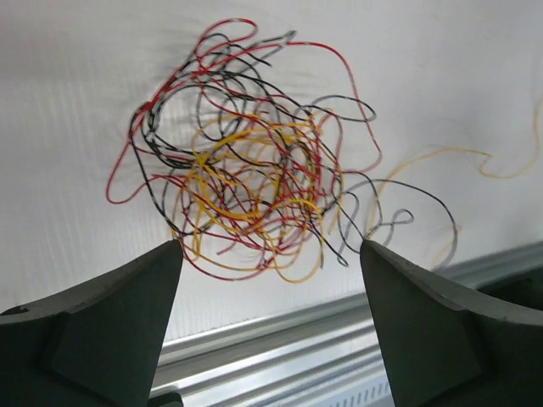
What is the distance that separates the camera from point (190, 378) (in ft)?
0.946

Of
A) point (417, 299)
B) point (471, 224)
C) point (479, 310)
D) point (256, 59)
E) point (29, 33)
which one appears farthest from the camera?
point (471, 224)

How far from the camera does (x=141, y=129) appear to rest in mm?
219

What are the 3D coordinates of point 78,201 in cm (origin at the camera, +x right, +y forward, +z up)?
(-11.7, 21.5, 0.7)

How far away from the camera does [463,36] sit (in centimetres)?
31.6

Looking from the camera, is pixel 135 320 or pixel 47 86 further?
pixel 47 86

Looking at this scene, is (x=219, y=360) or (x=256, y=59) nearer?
(x=256, y=59)

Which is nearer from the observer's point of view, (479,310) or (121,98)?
(479,310)

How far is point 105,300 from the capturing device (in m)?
0.084

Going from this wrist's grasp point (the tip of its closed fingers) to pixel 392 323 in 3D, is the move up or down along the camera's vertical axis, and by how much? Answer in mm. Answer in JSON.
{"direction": "down", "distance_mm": 20}

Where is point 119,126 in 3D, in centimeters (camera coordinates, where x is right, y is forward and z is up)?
(-9.0, 21.3, 5.5)

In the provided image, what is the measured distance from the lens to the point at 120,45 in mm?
201

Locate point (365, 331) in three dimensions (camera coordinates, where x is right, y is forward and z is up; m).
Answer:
(0.121, 0.375, -0.138)

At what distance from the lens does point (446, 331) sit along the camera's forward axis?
0.074 m

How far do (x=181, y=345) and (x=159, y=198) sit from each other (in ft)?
0.417

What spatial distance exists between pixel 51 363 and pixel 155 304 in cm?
5.4

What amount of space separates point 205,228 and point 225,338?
4.27 inches

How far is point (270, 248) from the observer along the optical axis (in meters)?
0.277

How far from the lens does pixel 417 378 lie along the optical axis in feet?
0.295

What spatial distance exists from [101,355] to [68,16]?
193mm

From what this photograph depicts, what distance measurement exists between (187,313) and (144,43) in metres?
0.199

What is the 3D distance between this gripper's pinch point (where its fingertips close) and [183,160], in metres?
0.114

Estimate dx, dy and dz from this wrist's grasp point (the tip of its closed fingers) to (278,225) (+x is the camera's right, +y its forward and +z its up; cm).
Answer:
(1.7, 13.5, 0.6)

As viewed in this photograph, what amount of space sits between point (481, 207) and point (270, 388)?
338mm

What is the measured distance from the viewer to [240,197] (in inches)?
10.31

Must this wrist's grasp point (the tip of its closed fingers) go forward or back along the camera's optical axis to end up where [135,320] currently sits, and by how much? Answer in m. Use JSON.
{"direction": "back", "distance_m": 0.048}

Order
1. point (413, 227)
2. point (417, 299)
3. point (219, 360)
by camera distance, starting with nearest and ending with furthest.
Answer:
point (417, 299) < point (219, 360) < point (413, 227)
